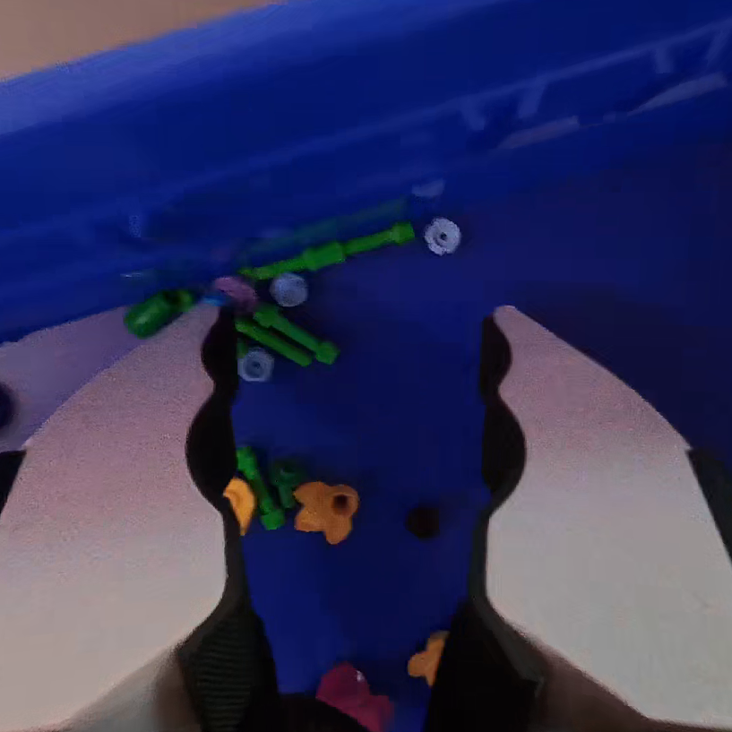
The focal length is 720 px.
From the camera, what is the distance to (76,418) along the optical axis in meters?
0.097

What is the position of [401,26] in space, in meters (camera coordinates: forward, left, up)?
(0.060, -0.003, 0.028)

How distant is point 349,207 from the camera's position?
0.120 meters

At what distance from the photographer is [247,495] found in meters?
0.158

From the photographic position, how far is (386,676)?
17.1cm

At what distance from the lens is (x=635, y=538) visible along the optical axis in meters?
0.079

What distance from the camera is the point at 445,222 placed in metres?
0.154

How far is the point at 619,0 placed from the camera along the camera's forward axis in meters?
0.067

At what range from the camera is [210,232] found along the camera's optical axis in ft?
0.340

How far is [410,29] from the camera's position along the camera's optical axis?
0.197 ft
